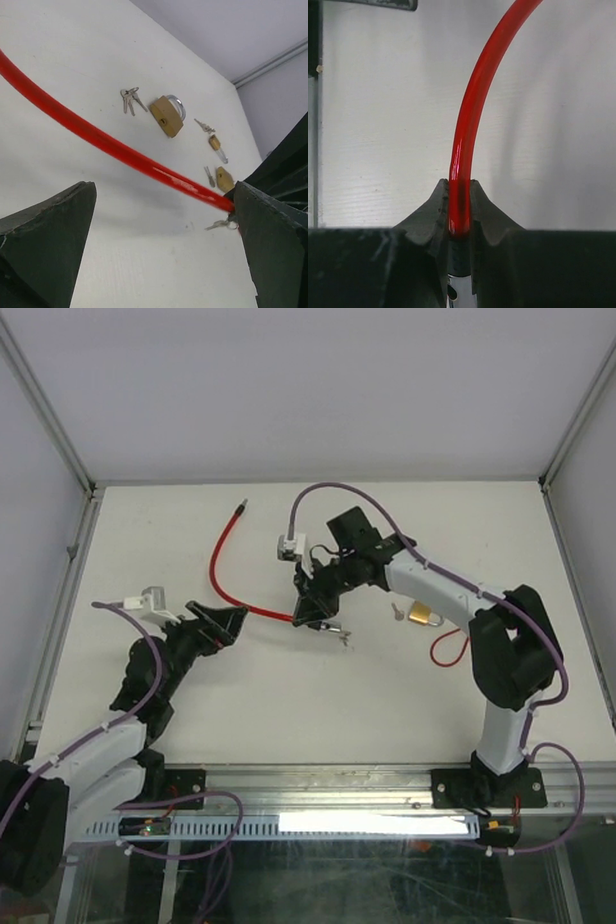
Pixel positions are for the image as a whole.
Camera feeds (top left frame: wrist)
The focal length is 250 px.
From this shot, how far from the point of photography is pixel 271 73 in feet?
2.834

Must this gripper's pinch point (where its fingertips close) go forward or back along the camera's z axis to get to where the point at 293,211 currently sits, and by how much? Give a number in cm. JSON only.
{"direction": "back", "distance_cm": 5.4}

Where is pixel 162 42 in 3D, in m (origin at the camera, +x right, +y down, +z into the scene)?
(0.019, -0.255, 0.573)

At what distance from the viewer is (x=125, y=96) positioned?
1.271 ft

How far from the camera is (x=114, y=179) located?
0.309 metres

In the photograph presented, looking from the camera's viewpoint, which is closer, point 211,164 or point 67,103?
point 67,103

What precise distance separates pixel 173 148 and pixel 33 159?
240 millimetres

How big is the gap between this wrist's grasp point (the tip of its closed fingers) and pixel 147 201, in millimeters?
194

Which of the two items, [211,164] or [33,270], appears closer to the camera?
[33,270]

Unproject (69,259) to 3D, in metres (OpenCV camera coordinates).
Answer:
(-0.038, 0.047, 0.113)

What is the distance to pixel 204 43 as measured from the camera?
724 mm

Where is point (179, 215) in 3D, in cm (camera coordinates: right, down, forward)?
(3.9, 9.2, 37.7)

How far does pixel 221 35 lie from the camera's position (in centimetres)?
70.6

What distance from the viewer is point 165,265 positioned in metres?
0.315

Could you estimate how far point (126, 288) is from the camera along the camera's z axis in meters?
0.262

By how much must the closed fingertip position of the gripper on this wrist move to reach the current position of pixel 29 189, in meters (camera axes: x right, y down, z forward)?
(-0.117, 0.013, 0.080)

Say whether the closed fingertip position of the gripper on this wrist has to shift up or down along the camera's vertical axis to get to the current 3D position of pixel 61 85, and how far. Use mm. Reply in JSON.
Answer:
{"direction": "up", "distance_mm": 101}

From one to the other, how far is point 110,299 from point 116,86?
281 millimetres

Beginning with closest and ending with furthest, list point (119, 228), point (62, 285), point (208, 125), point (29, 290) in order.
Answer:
point (29, 290)
point (62, 285)
point (119, 228)
point (208, 125)

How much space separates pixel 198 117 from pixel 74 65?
31.0 centimetres

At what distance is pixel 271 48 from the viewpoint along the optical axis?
0.800 m

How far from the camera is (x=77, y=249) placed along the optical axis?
123 millimetres

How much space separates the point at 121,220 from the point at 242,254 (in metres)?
0.300

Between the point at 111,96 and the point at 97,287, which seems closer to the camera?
the point at 97,287

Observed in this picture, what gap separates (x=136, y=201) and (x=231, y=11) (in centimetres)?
57.6

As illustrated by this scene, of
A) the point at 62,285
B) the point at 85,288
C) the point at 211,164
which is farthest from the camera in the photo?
the point at 211,164

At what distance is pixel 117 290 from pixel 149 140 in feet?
0.700
